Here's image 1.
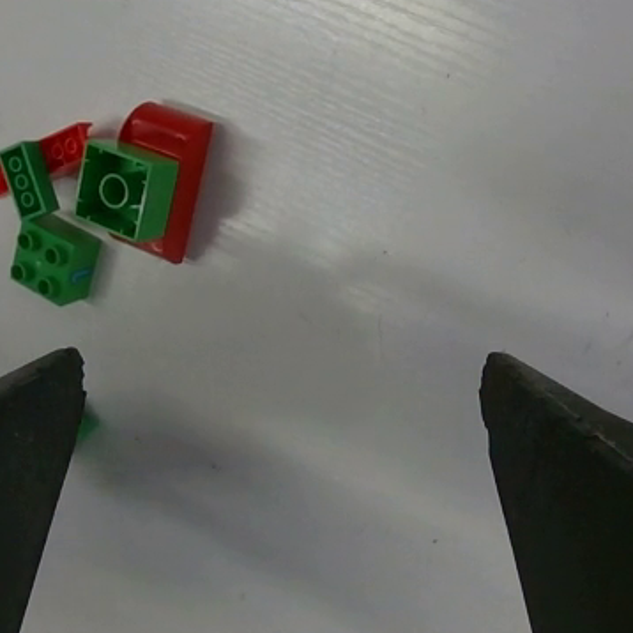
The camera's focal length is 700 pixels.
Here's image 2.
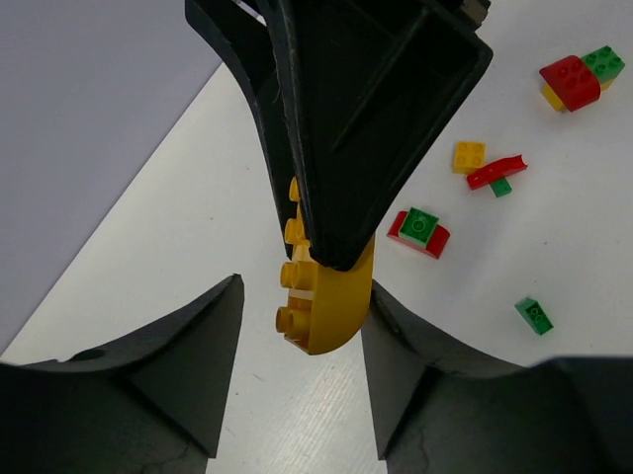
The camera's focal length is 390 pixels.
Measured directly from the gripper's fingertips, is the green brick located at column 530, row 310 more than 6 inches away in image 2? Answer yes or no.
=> Yes.
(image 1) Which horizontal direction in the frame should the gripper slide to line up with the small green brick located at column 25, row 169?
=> Left.
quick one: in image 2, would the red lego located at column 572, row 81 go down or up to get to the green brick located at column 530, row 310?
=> Down.
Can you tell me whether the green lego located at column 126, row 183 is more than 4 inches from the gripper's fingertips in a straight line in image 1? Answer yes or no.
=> Yes.
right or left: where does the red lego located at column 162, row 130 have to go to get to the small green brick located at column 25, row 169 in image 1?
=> Left.
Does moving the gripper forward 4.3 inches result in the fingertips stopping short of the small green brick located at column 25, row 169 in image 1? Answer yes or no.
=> Yes.
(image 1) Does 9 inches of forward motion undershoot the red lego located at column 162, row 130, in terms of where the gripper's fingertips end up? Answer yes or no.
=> No.
